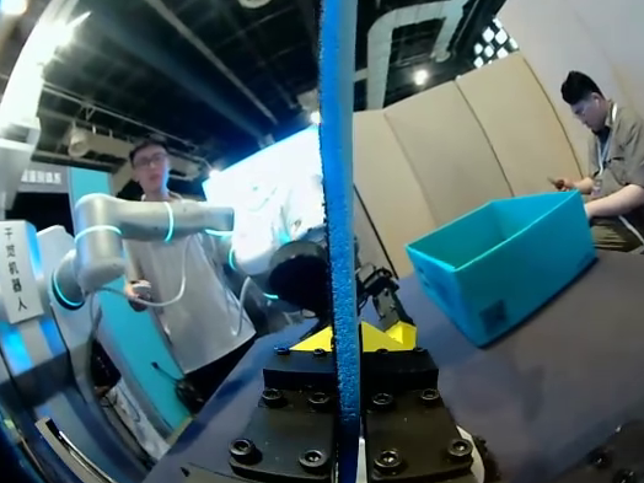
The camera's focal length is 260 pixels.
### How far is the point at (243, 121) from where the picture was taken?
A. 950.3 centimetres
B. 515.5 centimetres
B

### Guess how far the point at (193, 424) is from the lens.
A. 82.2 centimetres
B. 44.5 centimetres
B

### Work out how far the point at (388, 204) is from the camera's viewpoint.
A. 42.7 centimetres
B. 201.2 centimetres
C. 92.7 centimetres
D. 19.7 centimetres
B

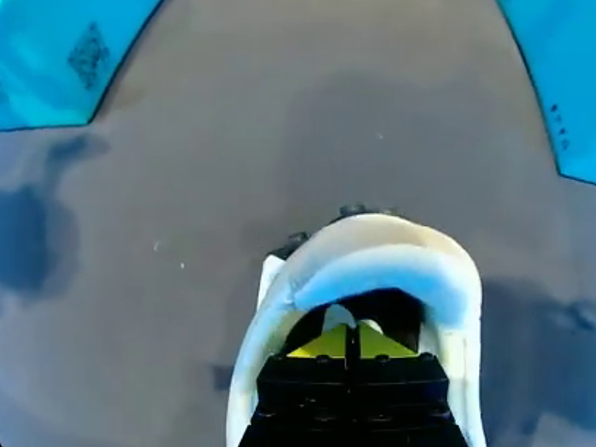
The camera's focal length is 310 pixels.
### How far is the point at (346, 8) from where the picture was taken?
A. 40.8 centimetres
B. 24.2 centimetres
B

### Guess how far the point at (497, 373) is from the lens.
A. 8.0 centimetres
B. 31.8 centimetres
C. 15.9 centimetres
C

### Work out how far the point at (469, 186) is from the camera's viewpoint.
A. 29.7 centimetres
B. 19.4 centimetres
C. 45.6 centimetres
B

